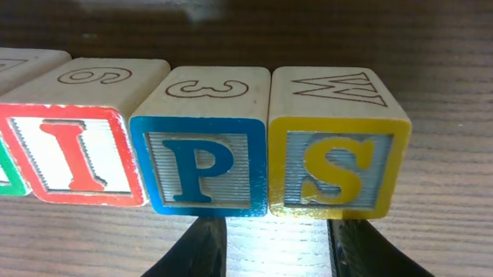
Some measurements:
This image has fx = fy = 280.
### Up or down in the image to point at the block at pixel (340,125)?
Up.

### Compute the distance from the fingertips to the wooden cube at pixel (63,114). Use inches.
2.6 inches.

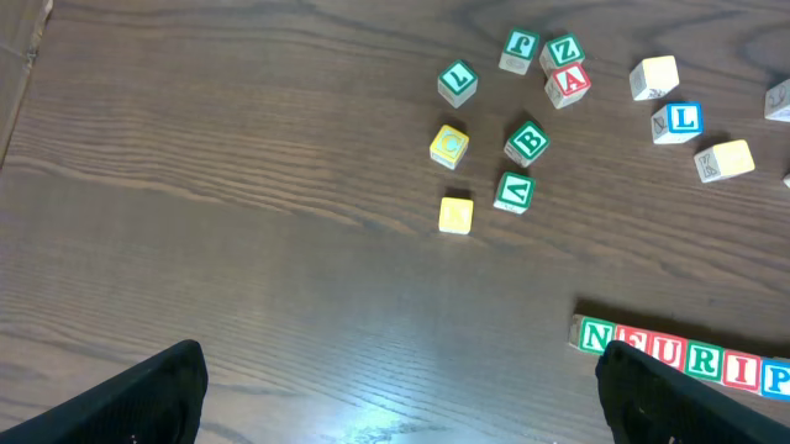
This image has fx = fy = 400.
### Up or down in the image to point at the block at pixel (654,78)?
Up.

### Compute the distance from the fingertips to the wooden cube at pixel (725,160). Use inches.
16.5 inches.

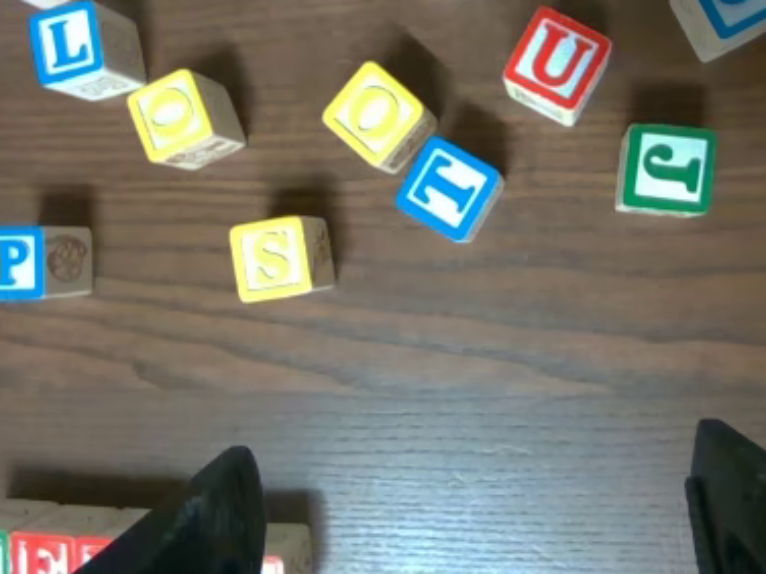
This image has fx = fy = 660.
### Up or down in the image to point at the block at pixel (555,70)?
Up.

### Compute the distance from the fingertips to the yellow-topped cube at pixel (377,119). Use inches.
7.0 inches.

